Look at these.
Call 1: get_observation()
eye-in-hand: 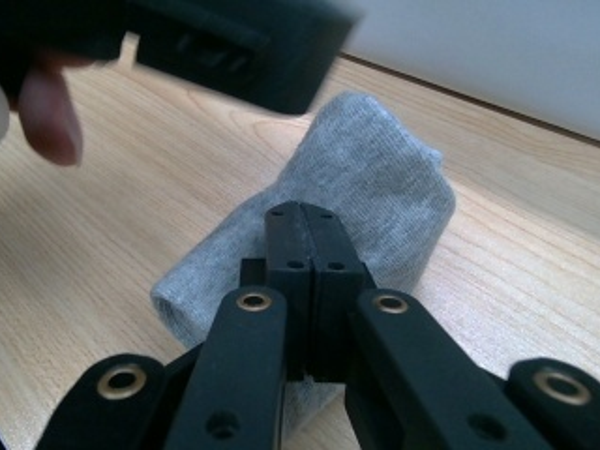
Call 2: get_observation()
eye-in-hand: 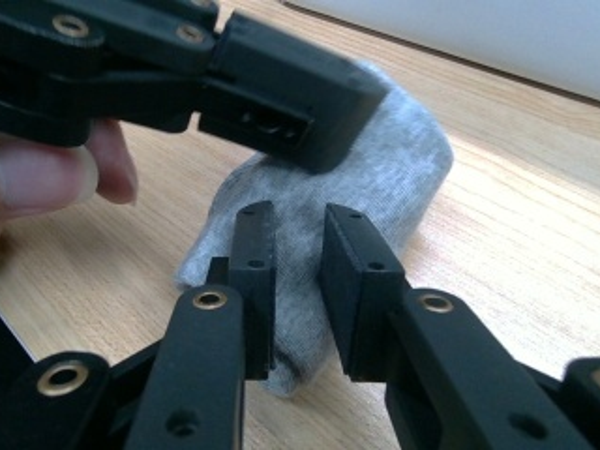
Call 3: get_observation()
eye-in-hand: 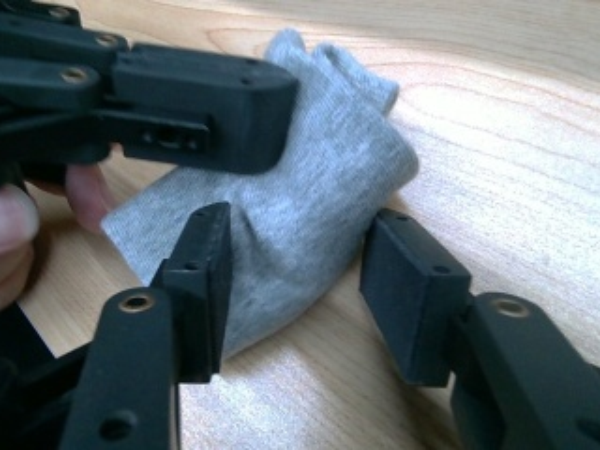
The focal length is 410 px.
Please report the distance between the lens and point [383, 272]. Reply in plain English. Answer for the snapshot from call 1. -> The depth is 98 mm.
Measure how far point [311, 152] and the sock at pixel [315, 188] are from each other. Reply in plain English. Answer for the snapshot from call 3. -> Around 9 mm.
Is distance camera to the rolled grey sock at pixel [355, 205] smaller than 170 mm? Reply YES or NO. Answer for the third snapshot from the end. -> YES
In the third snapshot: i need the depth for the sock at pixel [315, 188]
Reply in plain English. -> Roughly 91 mm.
